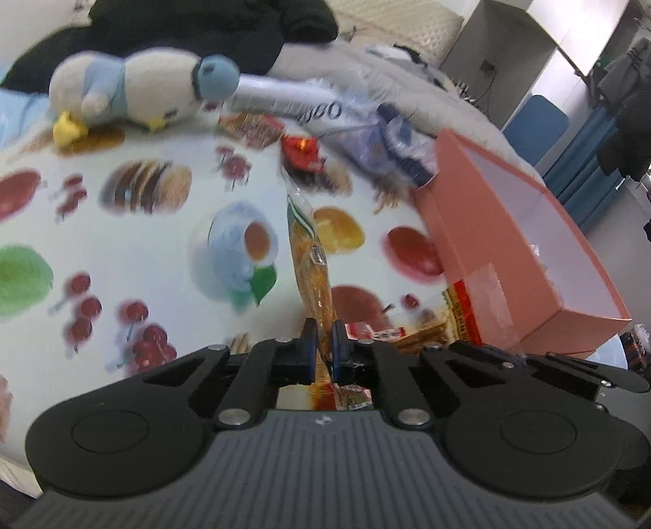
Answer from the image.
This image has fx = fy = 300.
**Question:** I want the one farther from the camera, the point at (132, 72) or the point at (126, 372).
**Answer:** the point at (132, 72)

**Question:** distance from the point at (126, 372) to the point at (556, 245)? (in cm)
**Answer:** 65.5 cm

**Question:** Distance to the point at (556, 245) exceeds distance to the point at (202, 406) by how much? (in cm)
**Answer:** 39.2 cm

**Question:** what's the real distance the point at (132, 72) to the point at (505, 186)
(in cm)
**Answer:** 61.9 cm

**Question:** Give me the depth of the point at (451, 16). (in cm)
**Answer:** 136.7 cm

